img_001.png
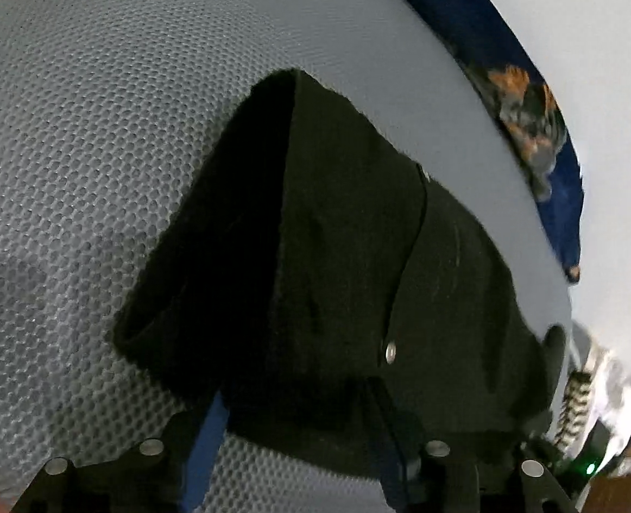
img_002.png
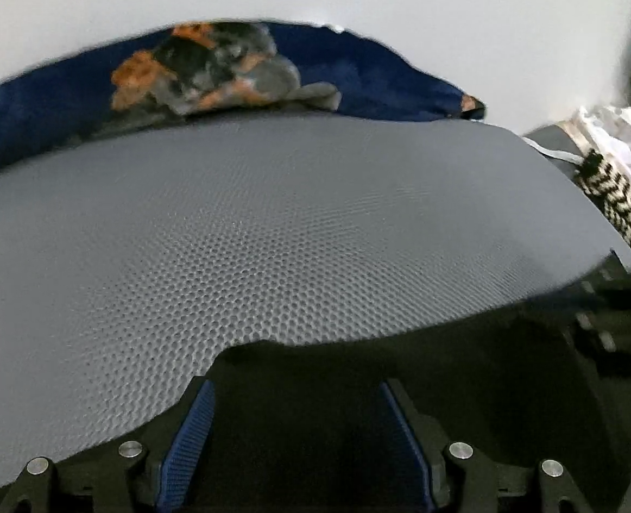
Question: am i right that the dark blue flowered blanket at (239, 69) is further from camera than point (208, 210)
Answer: Yes

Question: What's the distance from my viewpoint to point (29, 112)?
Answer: 25.3cm

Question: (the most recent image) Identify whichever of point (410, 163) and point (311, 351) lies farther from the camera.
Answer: Point (410, 163)

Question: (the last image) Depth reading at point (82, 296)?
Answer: 18.6cm

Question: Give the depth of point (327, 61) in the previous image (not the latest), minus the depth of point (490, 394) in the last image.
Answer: 6.9cm

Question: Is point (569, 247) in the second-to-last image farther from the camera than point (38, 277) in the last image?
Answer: Yes

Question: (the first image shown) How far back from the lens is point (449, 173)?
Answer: 33.2cm

